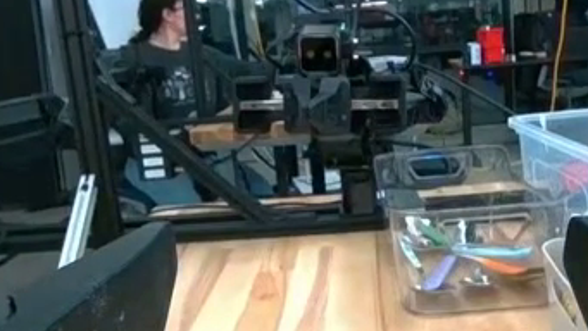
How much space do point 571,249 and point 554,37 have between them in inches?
184.28

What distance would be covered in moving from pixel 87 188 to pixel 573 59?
14.261 feet

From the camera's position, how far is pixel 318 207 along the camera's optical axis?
811 millimetres

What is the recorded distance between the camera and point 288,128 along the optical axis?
0.605 m

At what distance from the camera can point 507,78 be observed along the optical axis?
4.038 meters

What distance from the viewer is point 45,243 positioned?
844 mm

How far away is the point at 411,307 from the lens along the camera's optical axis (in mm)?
534

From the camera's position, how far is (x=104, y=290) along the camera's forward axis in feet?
0.264

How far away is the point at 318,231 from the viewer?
30.41 inches

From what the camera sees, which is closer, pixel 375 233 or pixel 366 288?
pixel 366 288

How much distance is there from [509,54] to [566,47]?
0.475m

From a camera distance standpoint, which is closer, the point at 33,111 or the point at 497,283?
the point at 497,283

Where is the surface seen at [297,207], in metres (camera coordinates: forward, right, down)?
(0.821, 0.006, 0.061)

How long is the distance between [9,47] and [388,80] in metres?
3.392

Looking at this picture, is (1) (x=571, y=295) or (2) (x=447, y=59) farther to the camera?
(2) (x=447, y=59)

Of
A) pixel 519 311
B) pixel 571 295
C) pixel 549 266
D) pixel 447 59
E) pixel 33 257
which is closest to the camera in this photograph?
pixel 571 295

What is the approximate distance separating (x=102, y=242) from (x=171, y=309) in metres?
0.252

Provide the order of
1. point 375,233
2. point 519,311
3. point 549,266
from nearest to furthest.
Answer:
1. point 549,266
2. point 519,311
3. point 375,233

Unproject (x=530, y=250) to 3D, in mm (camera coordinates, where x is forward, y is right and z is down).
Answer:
(540, 233, 84)

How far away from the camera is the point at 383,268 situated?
0.642m

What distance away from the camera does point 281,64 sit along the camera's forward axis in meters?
0.640

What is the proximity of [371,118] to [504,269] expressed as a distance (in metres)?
0.208

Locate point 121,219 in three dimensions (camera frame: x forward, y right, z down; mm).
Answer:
(822, -245, 77)
